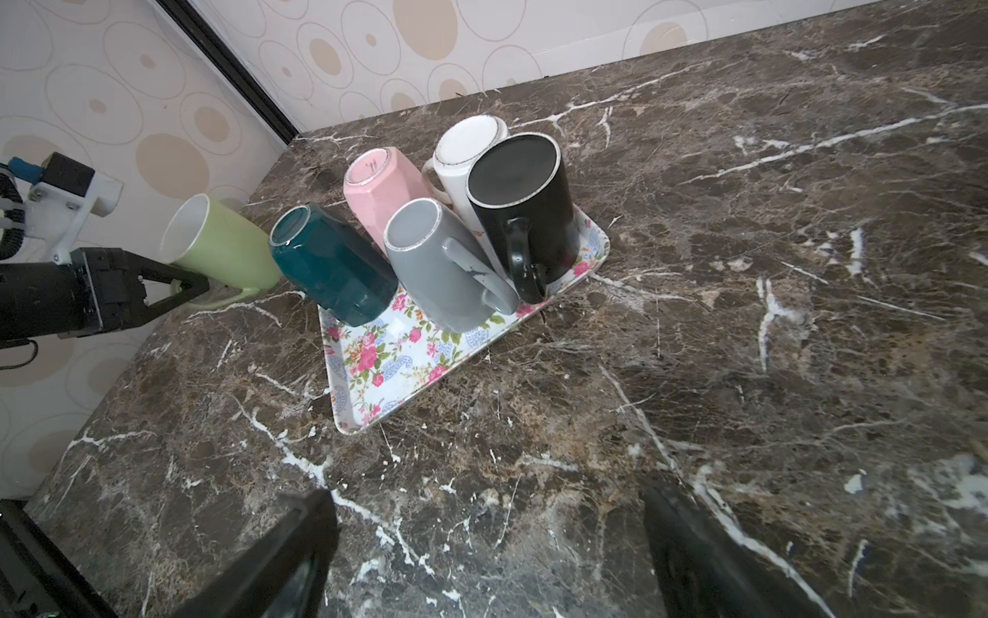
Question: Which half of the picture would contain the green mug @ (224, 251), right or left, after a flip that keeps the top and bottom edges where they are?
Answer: right

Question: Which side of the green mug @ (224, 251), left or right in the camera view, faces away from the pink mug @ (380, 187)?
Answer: left

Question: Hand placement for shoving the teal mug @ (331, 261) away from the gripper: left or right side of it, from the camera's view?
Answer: right

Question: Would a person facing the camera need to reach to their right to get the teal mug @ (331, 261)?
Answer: yes

